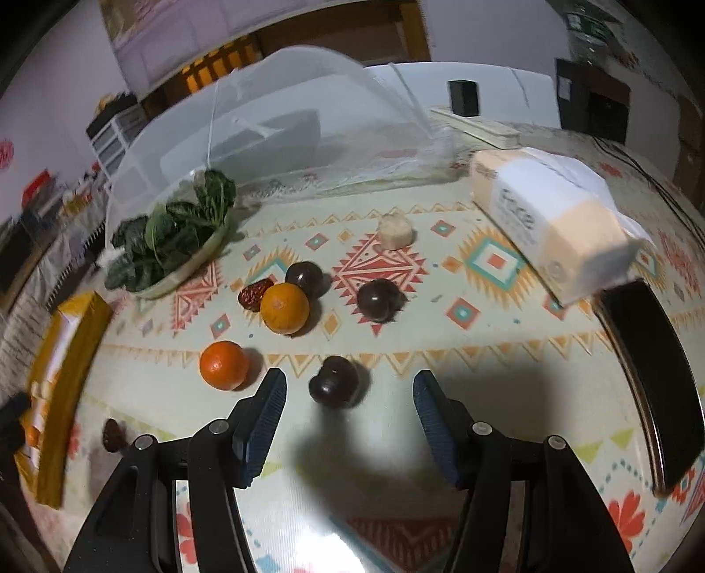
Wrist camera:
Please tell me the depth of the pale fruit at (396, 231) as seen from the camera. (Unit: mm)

203

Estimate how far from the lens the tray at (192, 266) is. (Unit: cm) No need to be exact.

25

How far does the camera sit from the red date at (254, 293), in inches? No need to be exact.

8

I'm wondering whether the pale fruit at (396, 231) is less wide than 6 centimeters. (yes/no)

Yes

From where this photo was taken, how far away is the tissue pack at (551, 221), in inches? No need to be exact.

5

